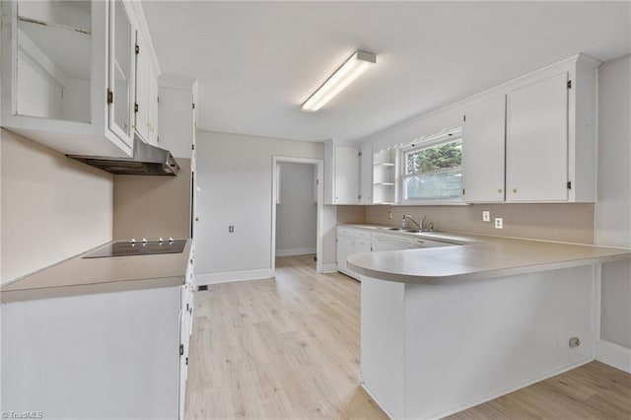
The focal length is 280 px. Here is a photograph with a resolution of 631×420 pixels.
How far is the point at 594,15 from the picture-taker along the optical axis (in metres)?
1.70

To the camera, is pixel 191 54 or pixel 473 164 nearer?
pixel 191 54

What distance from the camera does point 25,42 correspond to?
106 cm

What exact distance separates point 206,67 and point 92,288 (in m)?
2.04

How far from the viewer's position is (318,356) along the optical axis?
7.36 feet

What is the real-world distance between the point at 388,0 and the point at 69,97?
169 cm

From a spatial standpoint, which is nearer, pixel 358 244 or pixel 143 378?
pixel 143 378

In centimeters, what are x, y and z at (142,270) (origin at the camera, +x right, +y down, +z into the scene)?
(-80, 28, 128)

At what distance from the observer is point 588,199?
218 cm

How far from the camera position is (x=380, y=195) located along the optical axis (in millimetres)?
4680

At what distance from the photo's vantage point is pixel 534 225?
8.59 ft

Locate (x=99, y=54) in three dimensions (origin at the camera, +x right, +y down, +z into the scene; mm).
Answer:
(-912, -654, 1160)

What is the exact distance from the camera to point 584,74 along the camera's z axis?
2.18 metres

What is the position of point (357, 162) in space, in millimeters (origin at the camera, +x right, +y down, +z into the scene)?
(767, -876, 5043)

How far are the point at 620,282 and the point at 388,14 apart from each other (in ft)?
8.73

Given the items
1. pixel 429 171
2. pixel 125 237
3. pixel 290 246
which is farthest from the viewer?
pixel 290 246

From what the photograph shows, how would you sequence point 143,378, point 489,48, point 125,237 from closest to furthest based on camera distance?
point 143,378 → point 489,48 → point 125,237

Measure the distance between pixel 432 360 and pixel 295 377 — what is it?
0.97 m

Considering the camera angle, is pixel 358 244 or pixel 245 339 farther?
pixel 358 244

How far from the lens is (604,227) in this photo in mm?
2174

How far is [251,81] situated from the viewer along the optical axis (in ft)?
8.72

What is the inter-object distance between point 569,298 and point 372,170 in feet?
10.1

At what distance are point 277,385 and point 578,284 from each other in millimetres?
2373
